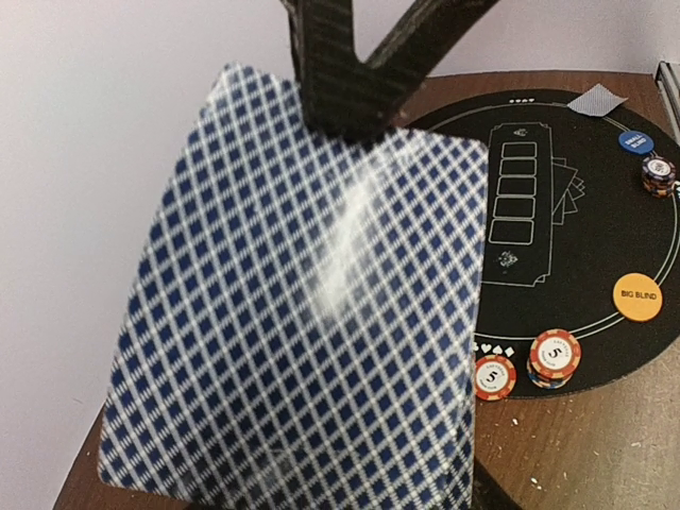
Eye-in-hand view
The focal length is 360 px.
> Any idea how far the surface at [392, 279] is from the surface at [588, 99]?
It's about 21.6 inches.
> What is the direct line distance between the surface at [83, 207] and the surface at [232, 291]?
Estimated: 21.2 inches.
> By how much does the camera's distance to the surface at [139, 137] exceed its distance to the surface at [392, 279]?
Around 16.4 inches, I think.
> what depth is the surface at [83, 207] at
I'd estimate 16.9 inches.
